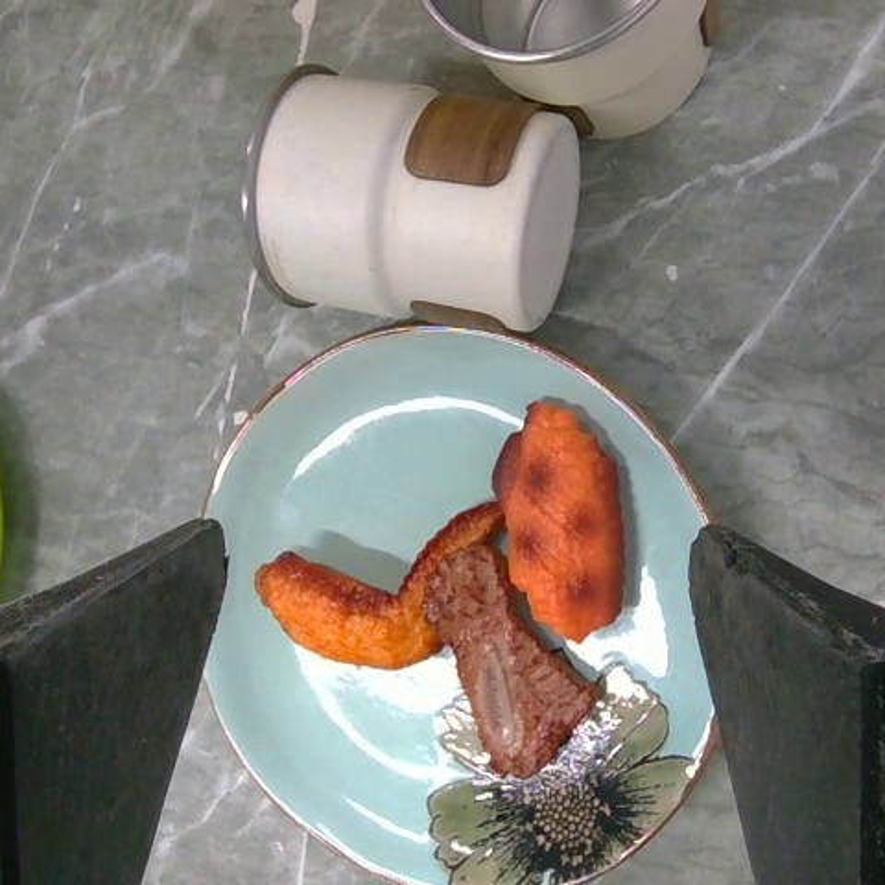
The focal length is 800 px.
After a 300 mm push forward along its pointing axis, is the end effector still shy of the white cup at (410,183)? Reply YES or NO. NO
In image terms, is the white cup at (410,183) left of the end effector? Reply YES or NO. YES
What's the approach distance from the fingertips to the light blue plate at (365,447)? The forward distance from the fingertips along the gripper's pointing direction to the light blue plate at (365,447) is 10.5 cm.
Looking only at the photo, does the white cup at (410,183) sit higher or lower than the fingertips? In the photo, the white cup at (410,183) appears higher than the fingertips.
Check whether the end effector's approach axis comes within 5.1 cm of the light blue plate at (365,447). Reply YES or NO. NO
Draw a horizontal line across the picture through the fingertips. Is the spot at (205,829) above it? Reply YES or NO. NO.
